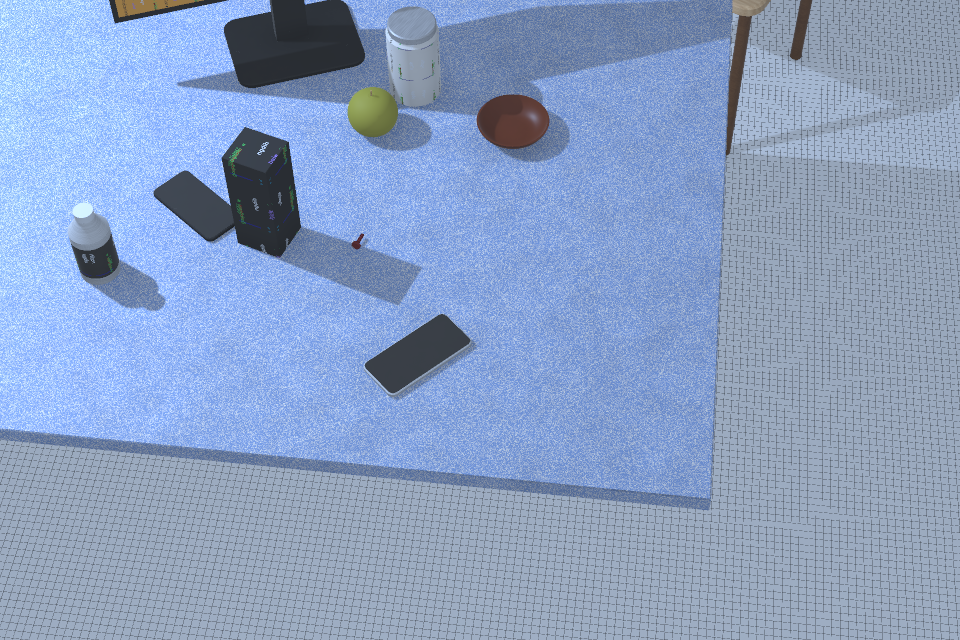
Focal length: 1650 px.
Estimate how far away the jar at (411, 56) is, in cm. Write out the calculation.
Physical span: about 8.4 cm
Endpoints: (387, 57), (439, 55)
Apparent span = sqrt((439 - 387)^2 + (57 - 55)^2) = 52 px
Distance = focal length * physical span / apparent span = 1650 * 8.4 / 52 = 266.5 cm
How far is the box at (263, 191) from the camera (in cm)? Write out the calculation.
Physical span: about 9.9 cm
Endpoints: (229, 197), (294, 187)
Apparent span = sqrt((294 - 229)^2 + (197 - 187)^2) = 66 px
Distance = focal length * physical span / apparent span = 1650 * 9.9 / 66 = 247.5 cm
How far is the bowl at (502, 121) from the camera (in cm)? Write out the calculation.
Physical span: about 11.6 cm
Endpoints: (477, 121), (548, 121)
Apparent span = 548 - 477 = 71 px
Distance = focal length * physical span / apparent span = 1650 * 11.6 / 71 = 269.6 cm
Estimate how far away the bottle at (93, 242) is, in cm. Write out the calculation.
Physical span: about 6.0 cm
Endpoints: (73, 249), (112, 237)
Apparent span = sqrt((112 - 73)^2 + (249 - 237)^2) = 41 px
Distance = focal length * physical span / apparent span = 1650 * 6.0 / 41 = 241.5 cm
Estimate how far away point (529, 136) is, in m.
2.70
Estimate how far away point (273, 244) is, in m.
2.53
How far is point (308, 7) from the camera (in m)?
2.88
